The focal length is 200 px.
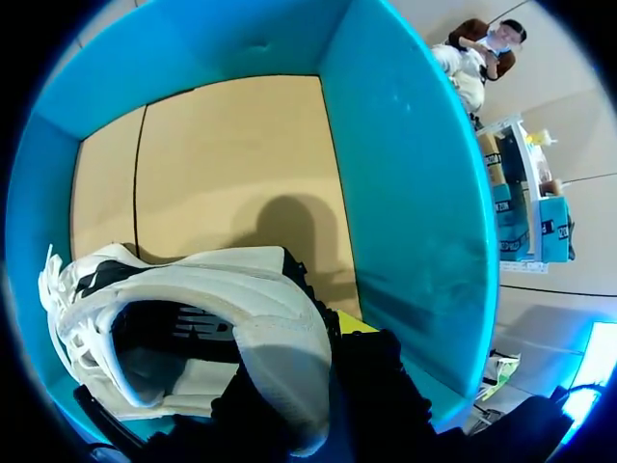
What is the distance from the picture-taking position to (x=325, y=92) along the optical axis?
180 millimetres

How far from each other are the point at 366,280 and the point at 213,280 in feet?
0.415

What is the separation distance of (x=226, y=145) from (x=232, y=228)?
0.079 metres

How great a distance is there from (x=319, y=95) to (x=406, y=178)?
0.515 ft

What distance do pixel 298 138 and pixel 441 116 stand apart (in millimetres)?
140

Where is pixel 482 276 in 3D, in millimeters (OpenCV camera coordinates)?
(66, 16, 63)

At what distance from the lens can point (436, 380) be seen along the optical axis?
0.283 ft

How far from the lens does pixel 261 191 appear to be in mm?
169

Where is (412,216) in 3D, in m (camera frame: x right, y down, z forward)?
(0.050, -0.011, 0.104)

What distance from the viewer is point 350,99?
0.139 metres

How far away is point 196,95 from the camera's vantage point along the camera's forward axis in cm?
14.8

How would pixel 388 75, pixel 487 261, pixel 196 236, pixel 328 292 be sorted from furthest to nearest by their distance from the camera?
pixel 328 292 → pixel 196 236 → pixel 388 75 → pixel 487 261

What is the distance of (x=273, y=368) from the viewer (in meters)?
0.057

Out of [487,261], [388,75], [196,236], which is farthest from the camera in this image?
[196,236]

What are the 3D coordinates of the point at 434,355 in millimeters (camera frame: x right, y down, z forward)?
(66, 70, 91)

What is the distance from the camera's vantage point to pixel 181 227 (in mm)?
149

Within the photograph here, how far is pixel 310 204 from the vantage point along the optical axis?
7.07 inches

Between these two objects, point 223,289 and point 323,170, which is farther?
point 323,170

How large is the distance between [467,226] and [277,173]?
0.504 ft

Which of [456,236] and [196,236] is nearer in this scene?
[456,236]

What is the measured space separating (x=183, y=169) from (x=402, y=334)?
229 mm

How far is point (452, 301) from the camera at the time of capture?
0.263ft

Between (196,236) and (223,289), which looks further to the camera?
(196,236)
